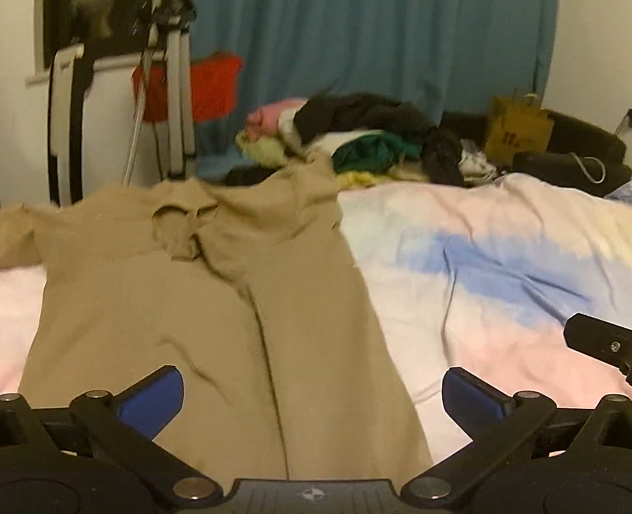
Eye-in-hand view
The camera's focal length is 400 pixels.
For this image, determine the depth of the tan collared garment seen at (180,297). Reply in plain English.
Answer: The distance from the camera to the tan collared garment seen at (180,297) is 36.9 cm.
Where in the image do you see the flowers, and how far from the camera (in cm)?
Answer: The camera can't see the flowers from here.
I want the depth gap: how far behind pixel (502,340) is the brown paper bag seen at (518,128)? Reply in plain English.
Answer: Behind pixel (502,340), at a greater camera distance, sits the brown paper bag seen at (518,128), by 112.6 cm.
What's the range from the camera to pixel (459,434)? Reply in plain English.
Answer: Pixel (459,434) appears at a camera distance of 28.6 cm.
